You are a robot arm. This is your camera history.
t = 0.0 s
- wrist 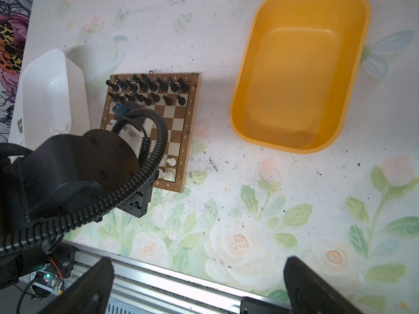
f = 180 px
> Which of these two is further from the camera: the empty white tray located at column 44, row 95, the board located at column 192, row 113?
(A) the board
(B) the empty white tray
B
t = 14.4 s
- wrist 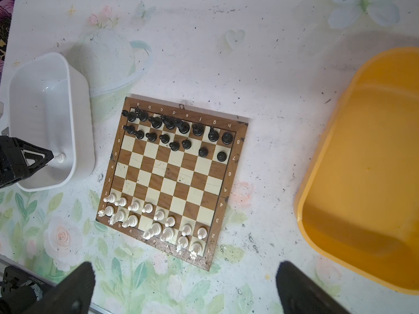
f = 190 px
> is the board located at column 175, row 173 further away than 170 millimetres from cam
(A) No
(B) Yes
B
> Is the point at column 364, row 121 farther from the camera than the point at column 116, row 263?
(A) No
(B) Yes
A
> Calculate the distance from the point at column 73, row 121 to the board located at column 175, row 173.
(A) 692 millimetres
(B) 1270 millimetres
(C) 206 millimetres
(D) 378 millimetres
C
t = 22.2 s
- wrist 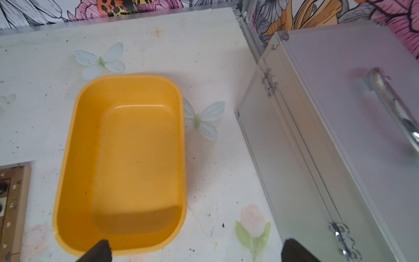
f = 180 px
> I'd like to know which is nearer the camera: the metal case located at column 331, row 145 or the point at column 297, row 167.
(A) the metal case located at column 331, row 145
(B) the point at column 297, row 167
A
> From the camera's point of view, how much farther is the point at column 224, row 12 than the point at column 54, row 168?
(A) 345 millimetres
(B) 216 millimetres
B
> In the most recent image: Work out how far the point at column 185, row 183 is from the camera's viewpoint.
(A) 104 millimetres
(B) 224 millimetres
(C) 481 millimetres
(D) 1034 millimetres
B
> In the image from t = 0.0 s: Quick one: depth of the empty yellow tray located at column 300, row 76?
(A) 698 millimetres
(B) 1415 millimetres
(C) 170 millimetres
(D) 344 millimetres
D
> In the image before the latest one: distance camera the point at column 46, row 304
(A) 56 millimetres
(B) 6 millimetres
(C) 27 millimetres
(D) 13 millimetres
A
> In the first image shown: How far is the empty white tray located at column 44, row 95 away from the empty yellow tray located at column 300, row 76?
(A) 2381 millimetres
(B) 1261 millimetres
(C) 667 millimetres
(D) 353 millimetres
C
